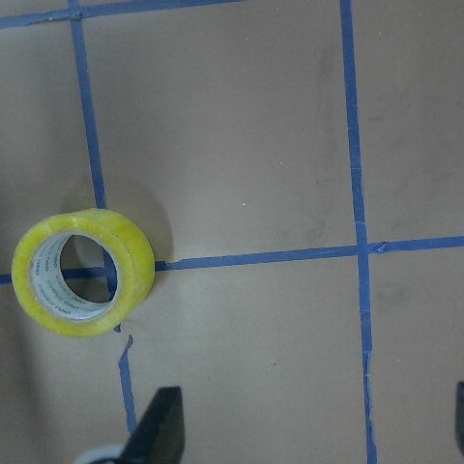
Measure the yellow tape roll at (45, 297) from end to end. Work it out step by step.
Actual span ≈ 12.1 cm
Endpoints: (33, 318), (130, 221)
Span in the image = √((130 − 33)² + (318 − 221)²) = 137 px
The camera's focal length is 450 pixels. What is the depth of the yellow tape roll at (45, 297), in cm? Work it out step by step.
Depth = focal length × actual span ÷ span in the image = 450 × 12.1 ÷ 137 = 39.7 cm
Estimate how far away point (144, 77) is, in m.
0.413
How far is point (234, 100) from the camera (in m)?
0.414
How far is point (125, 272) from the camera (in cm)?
39.0
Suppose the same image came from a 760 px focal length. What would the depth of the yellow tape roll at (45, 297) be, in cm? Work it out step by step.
Depth = focal length × actual span ÷ span in the image = 760 × 12.1 ÷ 137 = 67.1 cm
